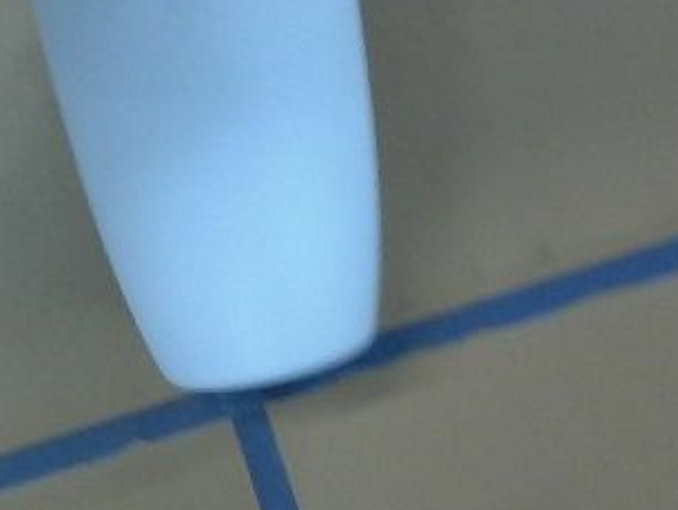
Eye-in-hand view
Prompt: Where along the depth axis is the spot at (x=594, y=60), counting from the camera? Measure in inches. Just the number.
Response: 11.6

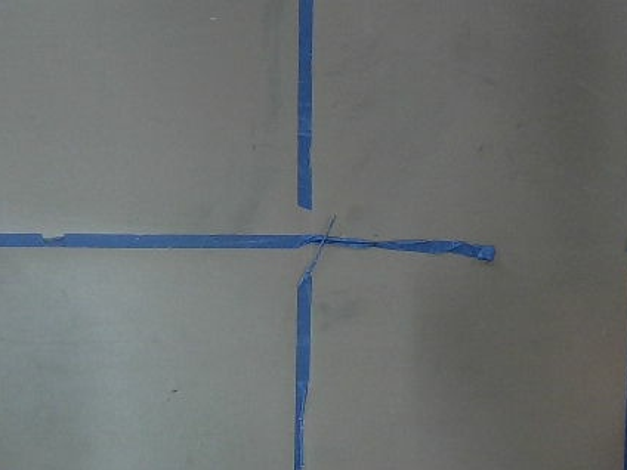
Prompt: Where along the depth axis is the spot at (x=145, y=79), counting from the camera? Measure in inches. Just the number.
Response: 19.2

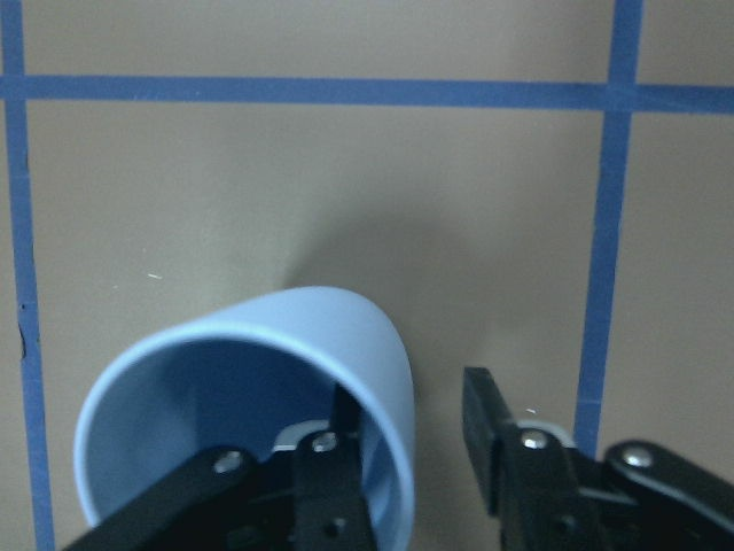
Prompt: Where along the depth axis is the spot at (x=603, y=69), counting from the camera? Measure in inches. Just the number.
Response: 7.6

